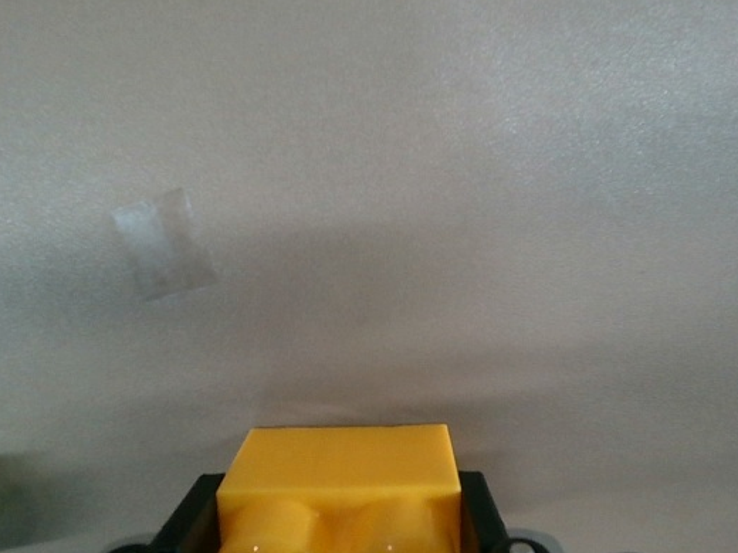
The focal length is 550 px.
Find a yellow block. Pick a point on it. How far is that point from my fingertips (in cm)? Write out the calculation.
Where the fingertips would meet: pixel (343, 496), depth ~ 16.4 cm
Yellow block: pixel (331, 509), depth ~ 13.8 cm
Forward = object depth - fingertip depth = 13.8 - 16.4 = -2.6 cm
Right of the fingertips ~ -0.1 cm
Down from the fingertips ~ -0.6 cm
Total distance = sqrt(forward**2 + right**2 + down**2) = sqrt((-2.6)**2 + (-0.1)**2 + (-0.6)**2) = 2.7 cm
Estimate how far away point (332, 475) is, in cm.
14.4
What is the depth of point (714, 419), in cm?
17.4
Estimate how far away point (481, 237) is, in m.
0.164
